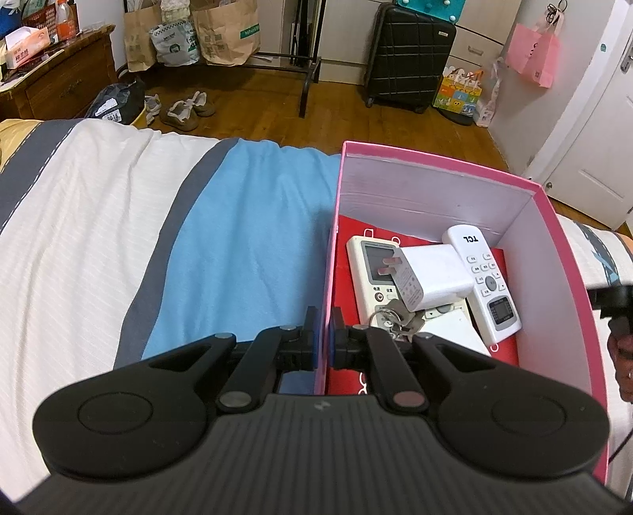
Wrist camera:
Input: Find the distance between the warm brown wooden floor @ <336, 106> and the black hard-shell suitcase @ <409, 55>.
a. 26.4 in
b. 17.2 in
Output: b.
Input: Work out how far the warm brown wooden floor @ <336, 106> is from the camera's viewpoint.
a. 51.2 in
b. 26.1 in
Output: a.
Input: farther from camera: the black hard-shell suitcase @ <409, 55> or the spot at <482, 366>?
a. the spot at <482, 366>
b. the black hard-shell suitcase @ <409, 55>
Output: b.
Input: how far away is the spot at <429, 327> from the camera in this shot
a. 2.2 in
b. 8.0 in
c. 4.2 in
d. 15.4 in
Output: b.
